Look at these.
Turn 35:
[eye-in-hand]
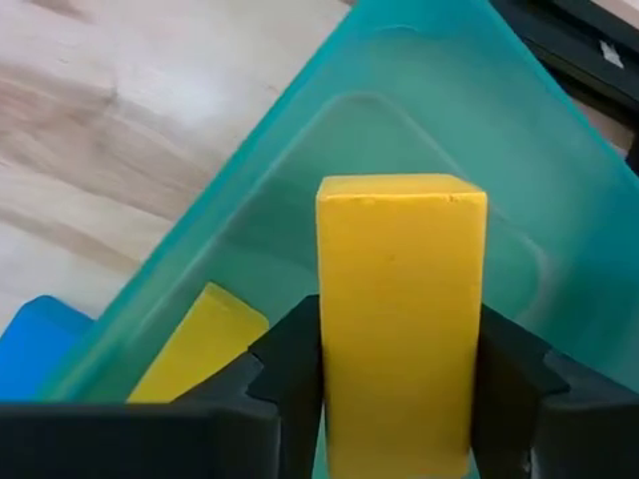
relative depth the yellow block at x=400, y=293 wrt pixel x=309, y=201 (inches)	-3
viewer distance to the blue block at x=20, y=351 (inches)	5
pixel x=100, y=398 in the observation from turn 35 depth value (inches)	6
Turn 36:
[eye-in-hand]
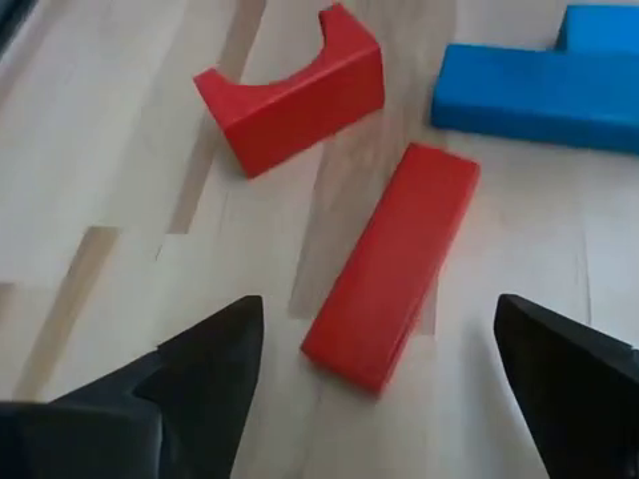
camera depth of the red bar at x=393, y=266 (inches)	5
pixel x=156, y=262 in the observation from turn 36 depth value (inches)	6
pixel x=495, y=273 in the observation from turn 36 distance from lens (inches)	5
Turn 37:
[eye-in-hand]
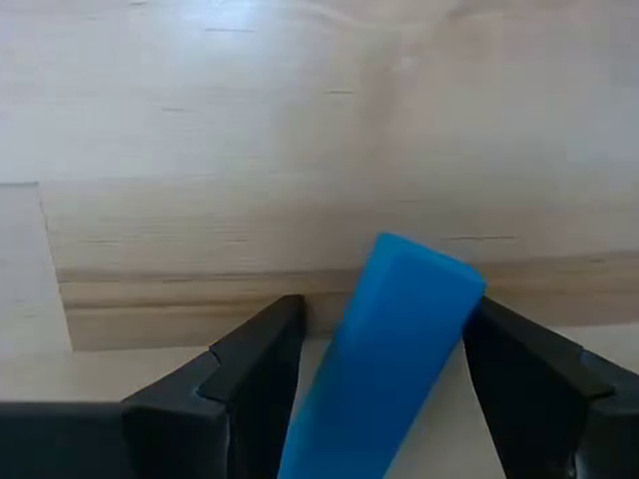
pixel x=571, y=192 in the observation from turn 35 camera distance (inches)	6
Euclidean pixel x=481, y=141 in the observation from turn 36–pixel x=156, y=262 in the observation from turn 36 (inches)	5
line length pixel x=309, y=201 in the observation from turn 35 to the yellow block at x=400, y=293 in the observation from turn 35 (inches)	3
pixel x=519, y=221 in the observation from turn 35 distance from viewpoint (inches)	6
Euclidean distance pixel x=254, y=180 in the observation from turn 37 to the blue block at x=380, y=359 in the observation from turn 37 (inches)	2
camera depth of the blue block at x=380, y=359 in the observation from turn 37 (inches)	4
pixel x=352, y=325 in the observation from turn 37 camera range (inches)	4
